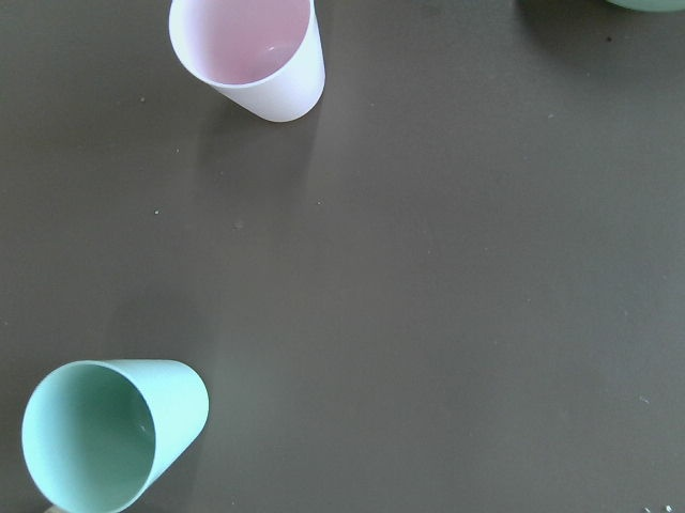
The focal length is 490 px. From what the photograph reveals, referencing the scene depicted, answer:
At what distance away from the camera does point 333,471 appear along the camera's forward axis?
1.008 ft

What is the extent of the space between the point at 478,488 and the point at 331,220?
0.185m

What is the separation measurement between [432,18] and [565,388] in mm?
243

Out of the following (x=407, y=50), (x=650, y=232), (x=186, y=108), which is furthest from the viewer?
(x=186, y=108)

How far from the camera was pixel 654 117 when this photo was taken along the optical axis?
0.957 ft

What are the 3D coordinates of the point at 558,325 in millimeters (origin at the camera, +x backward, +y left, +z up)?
(-292, -127, -42)

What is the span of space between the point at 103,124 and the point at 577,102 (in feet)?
1.038

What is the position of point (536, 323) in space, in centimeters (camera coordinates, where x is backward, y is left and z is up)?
(-29.4, -11.5, -4.1)

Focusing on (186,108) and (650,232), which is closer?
(650,232)

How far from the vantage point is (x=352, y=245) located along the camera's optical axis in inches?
12.43

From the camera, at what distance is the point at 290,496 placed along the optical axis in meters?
0.311

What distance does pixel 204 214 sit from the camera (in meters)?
0.334

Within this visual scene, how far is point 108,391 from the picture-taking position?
30.5 cm

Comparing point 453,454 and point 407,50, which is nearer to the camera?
point 453,454

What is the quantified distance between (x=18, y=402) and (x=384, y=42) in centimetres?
35.3

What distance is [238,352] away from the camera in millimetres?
323

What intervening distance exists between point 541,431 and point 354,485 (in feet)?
0.382

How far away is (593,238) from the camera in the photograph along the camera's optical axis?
0.960 ft

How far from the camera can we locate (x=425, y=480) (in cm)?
29.8

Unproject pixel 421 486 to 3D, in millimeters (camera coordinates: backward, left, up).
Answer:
(-298, -47, -140)

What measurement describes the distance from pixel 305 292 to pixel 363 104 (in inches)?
5.03

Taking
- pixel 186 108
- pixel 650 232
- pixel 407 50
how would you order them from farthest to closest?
pixel 186 108 > pixel 407 50 > pixel 650 232

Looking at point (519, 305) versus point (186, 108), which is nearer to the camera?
point (519, 305)
